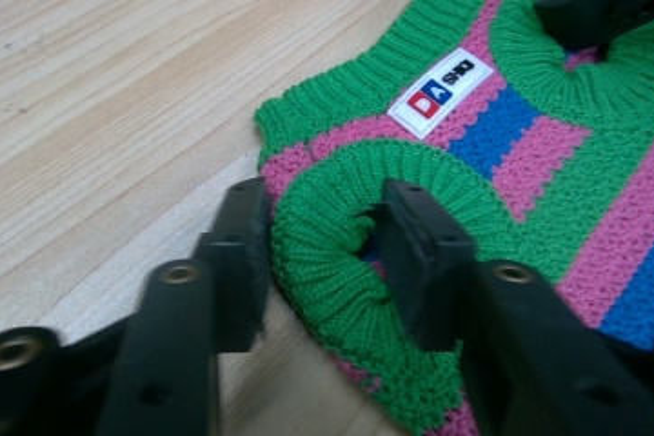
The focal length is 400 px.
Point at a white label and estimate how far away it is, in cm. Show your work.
Location: (453, 79)
Edges: (423, 74), (454, 107)
Size in pixels = √((454 − 423)² + (107 − 74)²) = 45 px
Actual size ≈ 1.5 cm
Depth = focal length × actual size ÷ size in pixels = 400 × 1.5 ÷ 45 = 13.3 cm
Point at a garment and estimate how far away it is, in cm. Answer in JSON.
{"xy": [549, 160], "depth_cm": 10.8}
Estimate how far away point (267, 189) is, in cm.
10.1
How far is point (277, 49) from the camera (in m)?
0.142
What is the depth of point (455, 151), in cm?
10.9
